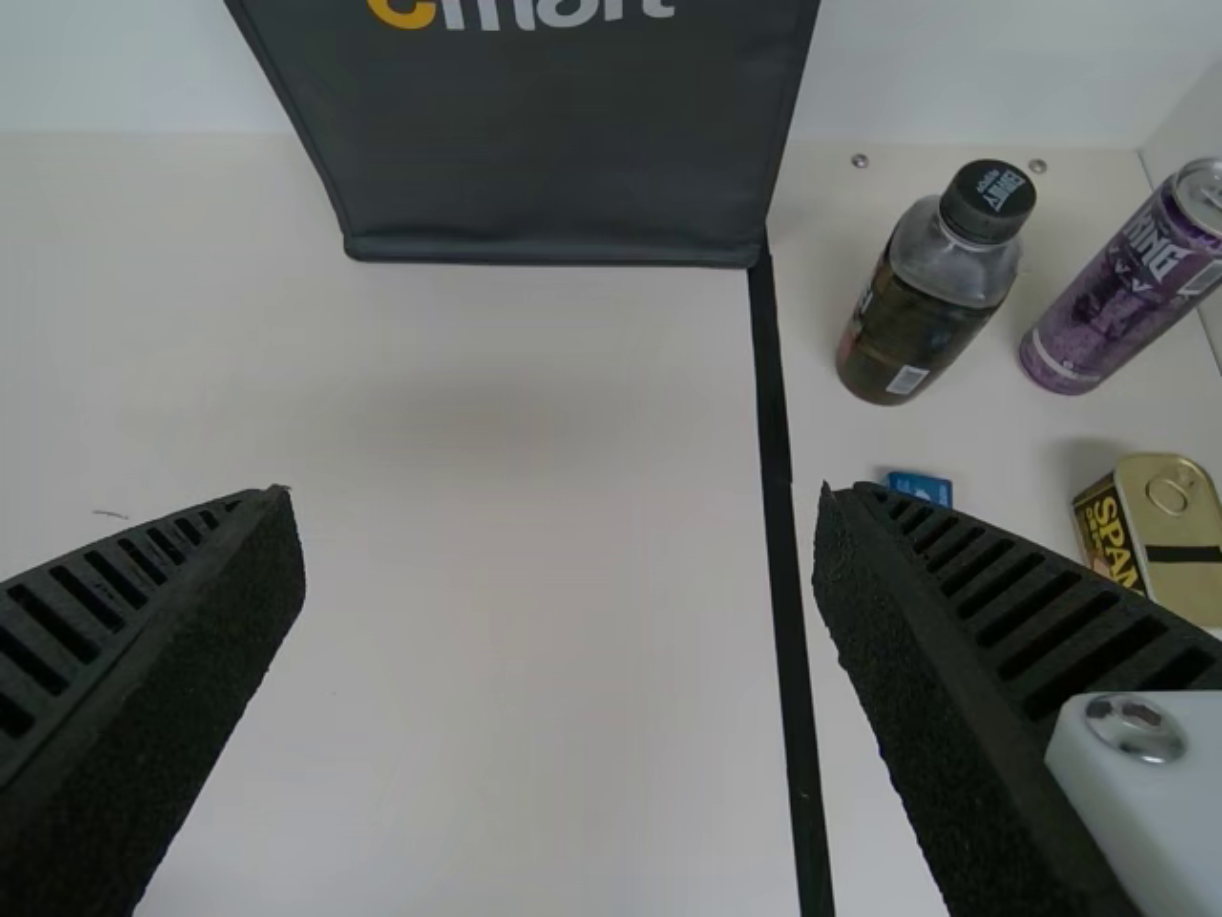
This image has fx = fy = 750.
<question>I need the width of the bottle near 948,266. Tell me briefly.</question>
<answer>Somewhere near 6.6 centimeters.</answer>
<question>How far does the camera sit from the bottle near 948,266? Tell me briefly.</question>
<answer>38.2 centimeters or so.</answer>
